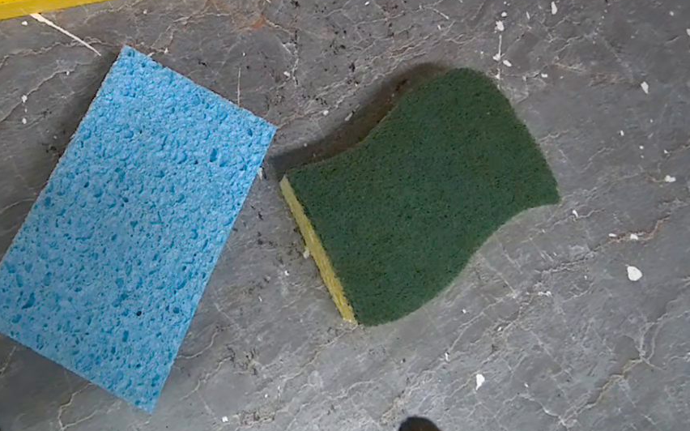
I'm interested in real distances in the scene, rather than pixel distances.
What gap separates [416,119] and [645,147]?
14.2 centimetres

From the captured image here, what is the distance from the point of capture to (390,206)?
0.791 feet

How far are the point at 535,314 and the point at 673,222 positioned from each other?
0.09 metres

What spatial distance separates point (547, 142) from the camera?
1.016 ft

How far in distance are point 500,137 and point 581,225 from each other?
0.07 metres

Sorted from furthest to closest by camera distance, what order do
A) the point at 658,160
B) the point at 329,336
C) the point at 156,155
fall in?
the point at 658,160 > the point at 329,336 > the point at 156,155

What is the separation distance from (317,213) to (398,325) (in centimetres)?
6.3

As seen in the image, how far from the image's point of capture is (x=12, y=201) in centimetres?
20.2

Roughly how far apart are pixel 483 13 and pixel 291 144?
0.434ft

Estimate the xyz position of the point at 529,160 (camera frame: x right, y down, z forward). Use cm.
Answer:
(7.7, -2.5, 27.1)

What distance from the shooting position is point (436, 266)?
24.7cm

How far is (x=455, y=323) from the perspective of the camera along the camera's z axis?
0.889 ft

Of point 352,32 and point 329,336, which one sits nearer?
point 329,336

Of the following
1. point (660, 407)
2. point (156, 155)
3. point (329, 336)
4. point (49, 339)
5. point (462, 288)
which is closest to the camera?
point (49, 339)

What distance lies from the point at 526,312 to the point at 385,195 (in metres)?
0.09

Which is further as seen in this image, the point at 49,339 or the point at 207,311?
the point at 207,311

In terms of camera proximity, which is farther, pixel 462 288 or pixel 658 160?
pixel 658 160

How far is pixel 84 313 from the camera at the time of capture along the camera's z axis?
7.62 inches

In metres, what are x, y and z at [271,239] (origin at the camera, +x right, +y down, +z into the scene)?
(-0.034, 0.009, 0.244)

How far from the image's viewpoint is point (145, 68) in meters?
0.22

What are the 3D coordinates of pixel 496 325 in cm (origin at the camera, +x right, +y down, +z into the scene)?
(6.3, 4.4, 27.9)

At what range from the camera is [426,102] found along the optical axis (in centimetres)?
26.0

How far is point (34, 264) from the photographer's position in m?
0.19
